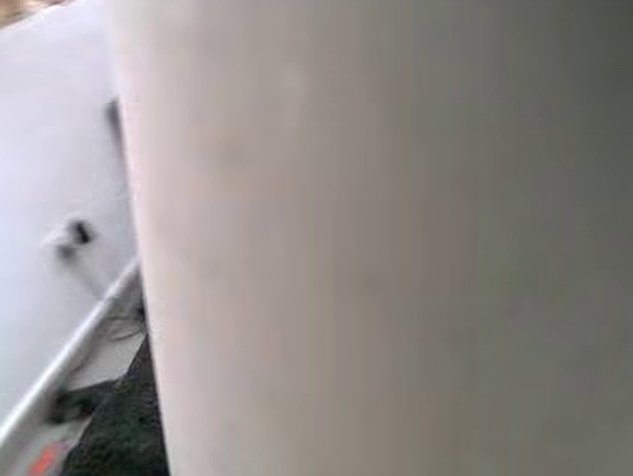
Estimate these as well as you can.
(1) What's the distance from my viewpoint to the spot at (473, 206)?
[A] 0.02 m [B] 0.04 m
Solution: [B] 0.04 m
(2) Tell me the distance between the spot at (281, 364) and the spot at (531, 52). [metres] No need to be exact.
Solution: 0.03 m.
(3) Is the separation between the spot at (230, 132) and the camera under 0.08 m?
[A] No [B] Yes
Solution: [B] Yes
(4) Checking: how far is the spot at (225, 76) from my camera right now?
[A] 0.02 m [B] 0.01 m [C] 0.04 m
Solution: [C] 0.04 m
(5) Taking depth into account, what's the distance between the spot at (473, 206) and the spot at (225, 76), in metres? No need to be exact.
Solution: 0.02 m.
